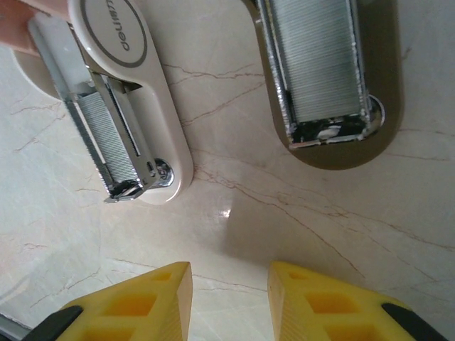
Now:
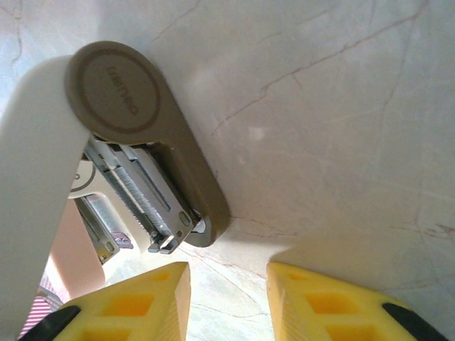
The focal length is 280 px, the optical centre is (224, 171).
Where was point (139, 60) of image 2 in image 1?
moved
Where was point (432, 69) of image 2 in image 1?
out of view
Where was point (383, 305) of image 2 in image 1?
on the gripper
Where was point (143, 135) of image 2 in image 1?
moved
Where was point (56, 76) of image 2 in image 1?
out of view
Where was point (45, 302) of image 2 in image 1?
out of view
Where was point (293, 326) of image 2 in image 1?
on the gripper
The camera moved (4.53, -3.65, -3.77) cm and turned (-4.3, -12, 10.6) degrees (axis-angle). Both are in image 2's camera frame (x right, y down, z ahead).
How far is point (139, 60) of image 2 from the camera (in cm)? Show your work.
In image 1: it moved, so can't triangulate
Depth by eye ≈ 7.3 cm
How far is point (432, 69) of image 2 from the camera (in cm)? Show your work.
In image 1: out of view, so can't triangulate
Depth by eye ≈ 4.3 cm
